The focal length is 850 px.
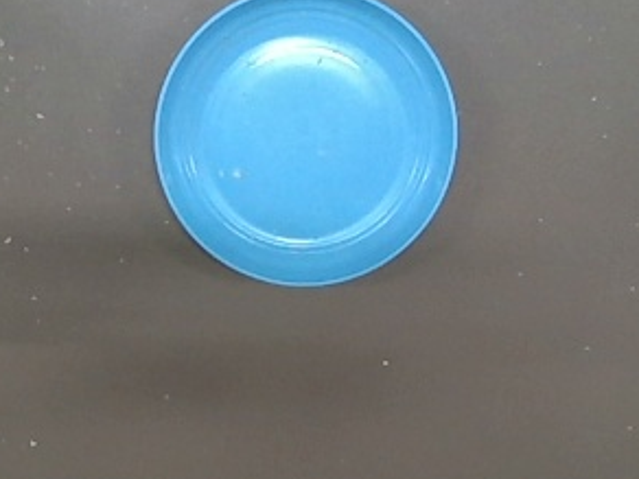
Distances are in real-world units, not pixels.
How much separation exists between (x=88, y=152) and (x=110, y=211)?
43mm

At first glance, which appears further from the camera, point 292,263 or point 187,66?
point 292,263

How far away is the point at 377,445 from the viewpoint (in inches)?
25.08

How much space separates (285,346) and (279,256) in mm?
71

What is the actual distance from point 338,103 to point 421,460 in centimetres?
27.4

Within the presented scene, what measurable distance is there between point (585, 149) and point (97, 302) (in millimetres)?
358

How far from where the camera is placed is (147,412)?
61.5 cm

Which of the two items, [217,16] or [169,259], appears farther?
[169,259]

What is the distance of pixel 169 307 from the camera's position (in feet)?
1.967

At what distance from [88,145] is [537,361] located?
358mm

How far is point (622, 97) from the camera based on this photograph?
1.962ft

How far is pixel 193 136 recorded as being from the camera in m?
0.566

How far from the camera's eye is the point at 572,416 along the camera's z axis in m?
0.647

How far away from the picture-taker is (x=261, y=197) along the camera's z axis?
582mm

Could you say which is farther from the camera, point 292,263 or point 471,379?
point 471,379

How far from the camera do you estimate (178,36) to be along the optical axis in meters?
0.559

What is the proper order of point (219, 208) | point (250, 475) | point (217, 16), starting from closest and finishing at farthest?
point (217, 16) < point (219, 208) < point (250, 475)

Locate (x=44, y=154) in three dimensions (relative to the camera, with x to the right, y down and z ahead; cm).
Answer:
(-18.8, -5.9, 56.7)

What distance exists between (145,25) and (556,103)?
0.932 ft

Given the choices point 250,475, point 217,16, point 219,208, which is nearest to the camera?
point 217,16

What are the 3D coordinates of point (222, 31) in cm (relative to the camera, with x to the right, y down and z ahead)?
(-6.4, -13.5, 54.5)

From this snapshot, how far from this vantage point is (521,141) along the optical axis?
0.598 meters

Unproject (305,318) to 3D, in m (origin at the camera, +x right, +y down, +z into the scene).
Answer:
(-0.011, 0.056, 0.611)
